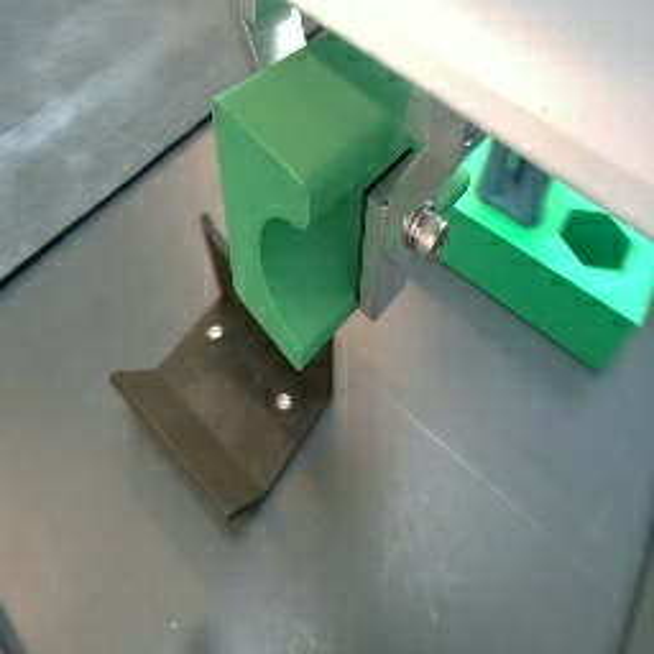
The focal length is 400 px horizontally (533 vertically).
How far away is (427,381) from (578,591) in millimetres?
135

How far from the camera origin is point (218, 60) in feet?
1.560

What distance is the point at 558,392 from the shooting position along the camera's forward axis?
30.2 cm

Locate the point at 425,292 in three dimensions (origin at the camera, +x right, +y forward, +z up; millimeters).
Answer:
(93, 349, 23)

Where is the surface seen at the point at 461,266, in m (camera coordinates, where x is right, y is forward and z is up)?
(0.125, 0.350, 0.040)

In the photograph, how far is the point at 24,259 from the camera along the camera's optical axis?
0.369 m

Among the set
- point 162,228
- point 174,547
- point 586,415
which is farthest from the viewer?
point 162,228

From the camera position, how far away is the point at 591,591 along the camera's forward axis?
24.3cm

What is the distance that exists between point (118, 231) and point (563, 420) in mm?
412

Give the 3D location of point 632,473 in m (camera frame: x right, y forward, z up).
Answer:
(0.217, 0.273, -0.076)

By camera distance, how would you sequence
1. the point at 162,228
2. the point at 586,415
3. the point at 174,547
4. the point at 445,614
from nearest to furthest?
the point at 445,614
the point at 174,547
the point at 586,415
the point at 162,228

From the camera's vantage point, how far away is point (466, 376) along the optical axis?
0.311 meters

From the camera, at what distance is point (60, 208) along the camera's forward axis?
0.385 meters

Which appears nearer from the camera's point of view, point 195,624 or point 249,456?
point 195,624

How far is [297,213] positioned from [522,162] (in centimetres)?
27.8

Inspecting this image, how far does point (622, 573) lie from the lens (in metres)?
0.246

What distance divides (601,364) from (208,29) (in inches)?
18.98

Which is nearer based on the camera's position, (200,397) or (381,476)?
(381,476)

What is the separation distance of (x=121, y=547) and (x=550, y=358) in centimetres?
33.3

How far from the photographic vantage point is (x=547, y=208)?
320 millimetres

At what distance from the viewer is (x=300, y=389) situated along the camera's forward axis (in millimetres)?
303

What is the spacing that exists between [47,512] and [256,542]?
14.8cm
